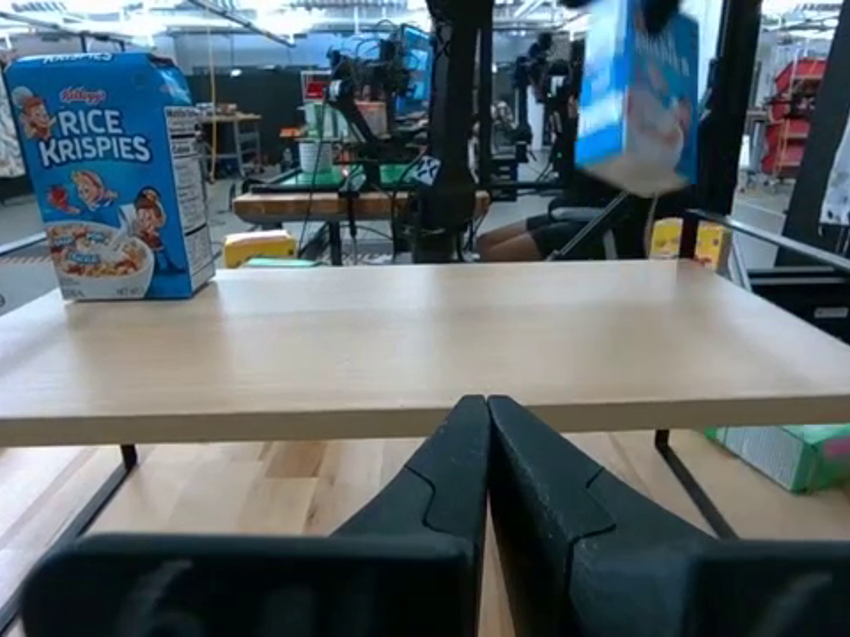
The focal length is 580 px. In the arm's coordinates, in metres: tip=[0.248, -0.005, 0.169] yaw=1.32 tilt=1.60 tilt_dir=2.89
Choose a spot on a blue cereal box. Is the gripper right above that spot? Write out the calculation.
Blue cereal box: pixel (103, 103)
Going straight down, the gripper lands at: (493, 607)
Gap right in the image ≈ -0.174 m
Gap up in the image ≈ 0.200 m
Image right, in the arm's axes = (cos(yaw), sin(yaw)) = (cos(1.32), sin(1.32)) = (0.248, 0.969)
Image up, in the arm's axes = (-sin(yaw), cos(yaw)) = (-0.969, 0.248)
Move = gap right × image right + gap up × image up = -0.174 × (0.248, 0.969) + 0.200 × (-0.969, 0.248) = (-0.237, -0.119) m
Target = tip + move = (0.248, -0.005) + (-0.237, -0.119) = (0.011, -0.124) m
Length of the move = √((-0.237)² + (-0.119)²) = 0.265 m
Lined up (within 0.02 m)? 0.265 ≥ 0.02, so no
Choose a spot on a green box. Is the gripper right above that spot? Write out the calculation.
Green box: pixel (811, 457)
Going straight down, the gripper lands at: (493, 607)
Gap right in the image ≈ 0.224 m
Gap up in the image ≈ 0.222 m
Image right, in the arm's axes = (cos(yaw), sin(yaw)) = (cos(1.32), sin(1.32)) = (0.248, 0.969)
Image up, in the arm's axes = (-sin(yaw), cos(yaw)) = (-0.969, 0.248)
Move = gap right × image right + gap up × image up = 0.224 × (0.248, 0.969) + 0.222 × (-0.969, 0.248) = (-0.160, 0.272) m
Target = tip + move = (0.248, -0.005) + (-0.160, 0.272) = (0.088, 0.267) m
Length of the move = √((-0.160)² + 0.272²) = 0.316 m
Lined up (within 0.02 m)? 0.316 ≥ 0.02, so no
